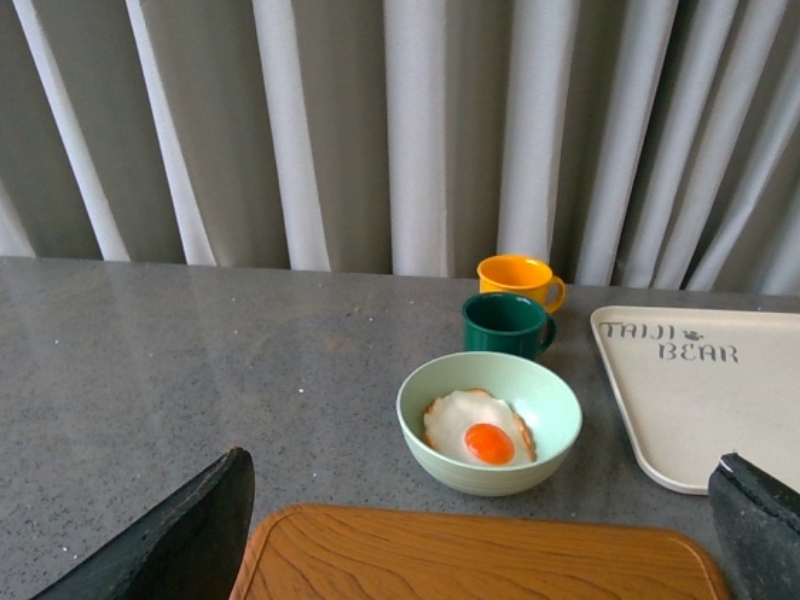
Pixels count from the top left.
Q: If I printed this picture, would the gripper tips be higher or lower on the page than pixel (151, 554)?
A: higher
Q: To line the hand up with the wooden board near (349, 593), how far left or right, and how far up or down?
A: left: 5.2 cm, down: 21.2 cm
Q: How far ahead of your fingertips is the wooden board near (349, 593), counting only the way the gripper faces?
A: 13.2 cm
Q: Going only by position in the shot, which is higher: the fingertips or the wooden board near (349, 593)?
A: the fingertips
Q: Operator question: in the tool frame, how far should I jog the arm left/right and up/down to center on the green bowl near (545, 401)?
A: right: 8.2 cm, down: 18.0 cm
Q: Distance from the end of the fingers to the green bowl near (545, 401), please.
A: 33.9 cm
